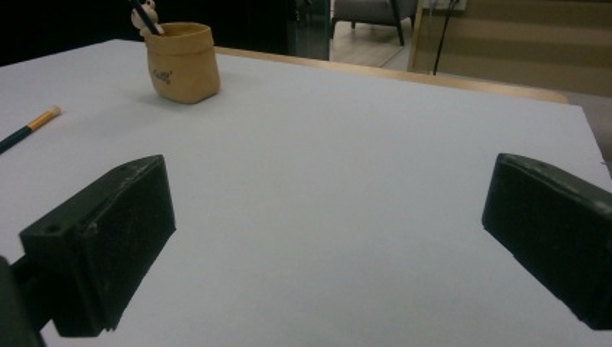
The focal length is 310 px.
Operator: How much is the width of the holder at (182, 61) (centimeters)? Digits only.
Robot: 7.6
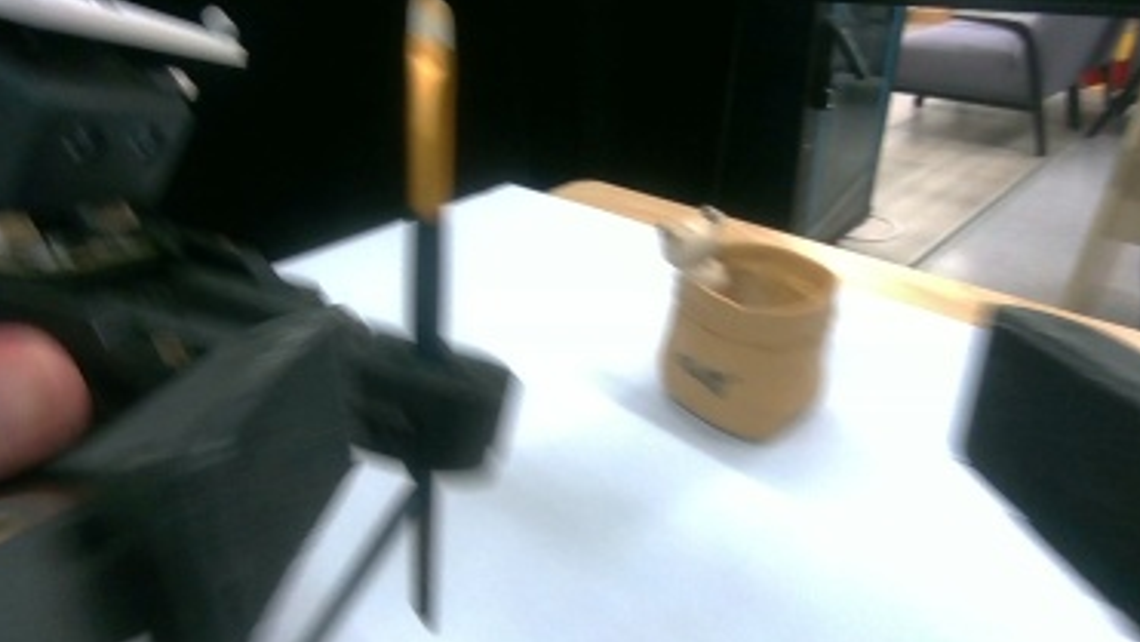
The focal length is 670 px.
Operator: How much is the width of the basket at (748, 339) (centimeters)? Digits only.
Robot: 7.3
